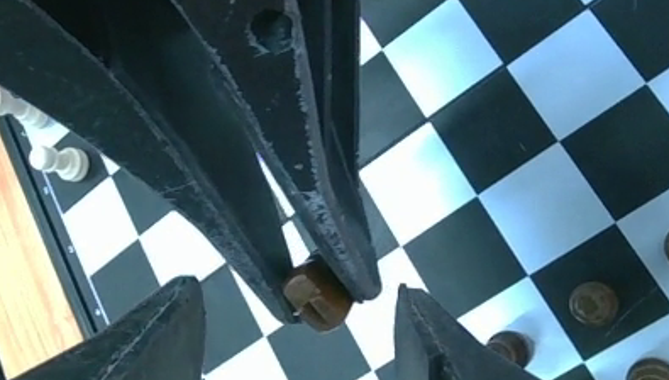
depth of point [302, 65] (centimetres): 13
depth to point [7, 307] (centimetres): 40
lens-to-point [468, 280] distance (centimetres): 27
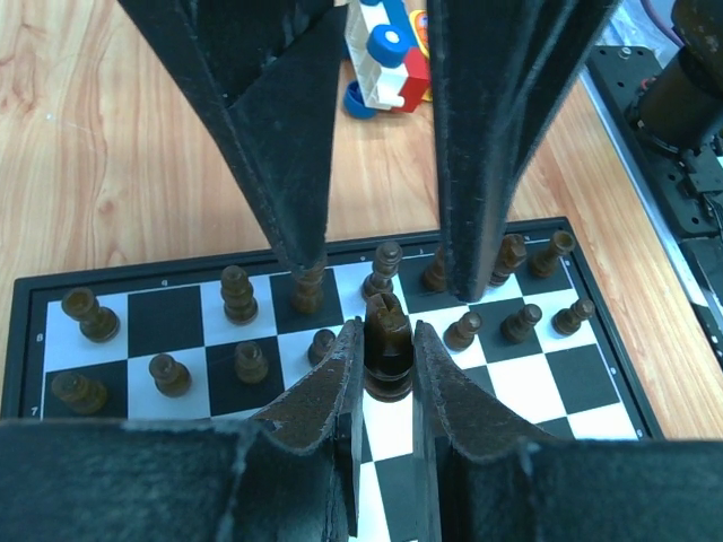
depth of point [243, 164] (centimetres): 10
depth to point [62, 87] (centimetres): 34
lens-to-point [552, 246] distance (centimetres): 27
